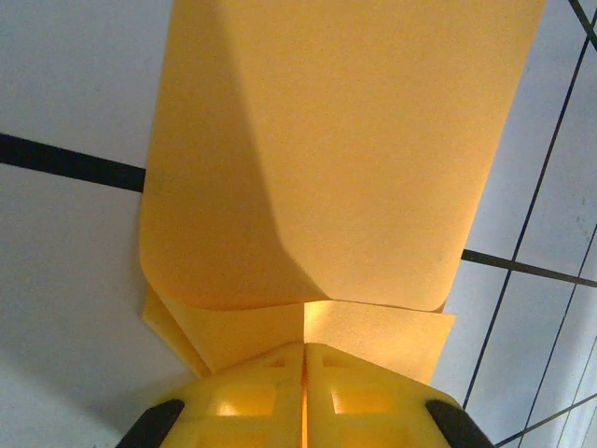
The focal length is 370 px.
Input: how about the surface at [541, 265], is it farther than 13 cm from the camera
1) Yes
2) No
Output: 1)
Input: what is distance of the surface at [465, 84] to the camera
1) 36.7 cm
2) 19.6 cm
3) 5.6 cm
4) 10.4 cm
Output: 4)
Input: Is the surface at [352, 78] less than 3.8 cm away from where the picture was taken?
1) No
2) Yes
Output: 1)
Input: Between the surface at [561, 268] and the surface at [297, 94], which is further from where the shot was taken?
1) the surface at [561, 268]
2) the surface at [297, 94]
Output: 1)
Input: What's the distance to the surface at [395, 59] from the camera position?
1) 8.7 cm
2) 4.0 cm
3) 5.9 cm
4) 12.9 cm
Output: 1)
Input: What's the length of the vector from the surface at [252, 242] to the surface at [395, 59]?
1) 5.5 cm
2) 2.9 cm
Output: 1)
